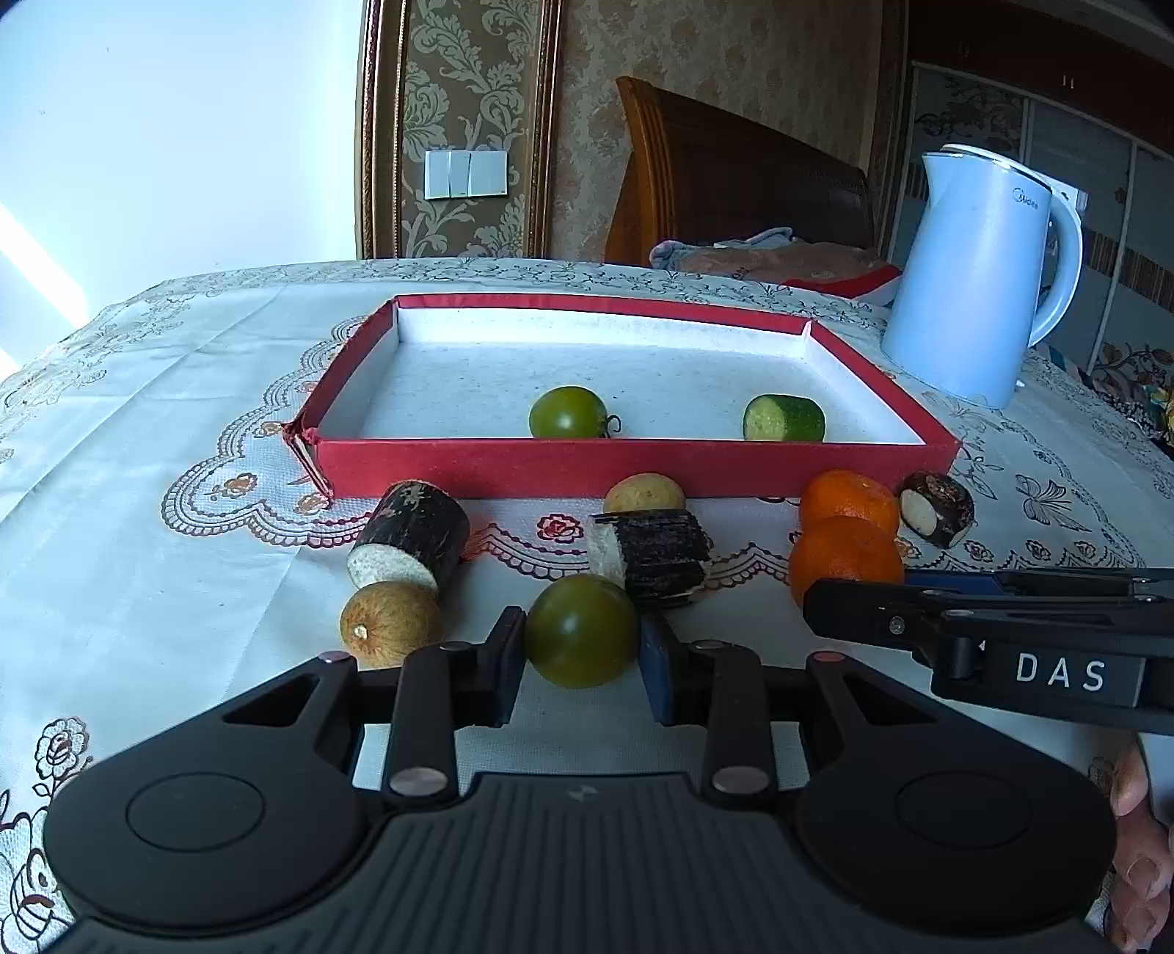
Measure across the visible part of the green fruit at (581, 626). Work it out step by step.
True size ≈ 3.1 cm
Edge pixels: (581, 574), (581, 687)
Size in the image = 687 − 574 = 113 px
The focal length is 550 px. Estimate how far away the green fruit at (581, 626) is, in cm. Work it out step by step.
Depth = focal length × true size / size in the image = 550 × 3.1 / 113 = 15.1 cm
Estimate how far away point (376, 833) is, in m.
0.050
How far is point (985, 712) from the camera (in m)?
0.148
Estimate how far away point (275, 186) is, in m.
0.687
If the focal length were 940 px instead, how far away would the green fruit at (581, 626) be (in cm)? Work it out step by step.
Depth = focal length × true size / size in the image = 940 × 3.1 / 113 = 25.8 cm
